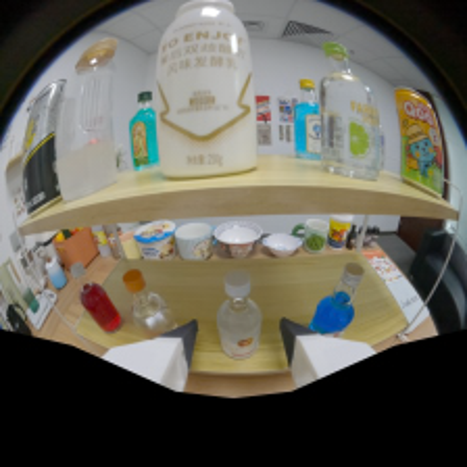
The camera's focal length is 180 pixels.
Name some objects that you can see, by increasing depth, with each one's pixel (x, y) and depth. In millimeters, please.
- clear bottle white cap: [236, 282]; 120 mm
- clear bottle orange cap: [134, 280]; 125 mm
- blue liquid bottle: [332, 315]; 129 mm
- clear bottle green cap: [142, 96]; 142 mm
- blue liquid bottle: [307, 117]; 143 mm
- red liquid bottle: [94, 299]; 147 mm
- blue liquid bottle: [142, 128]; 154 mm
- white cup: [192, 240]; 516 mm
- white bowl: [238, 238]; 575 mm
- white bowl: [282, 244]; 606 mm

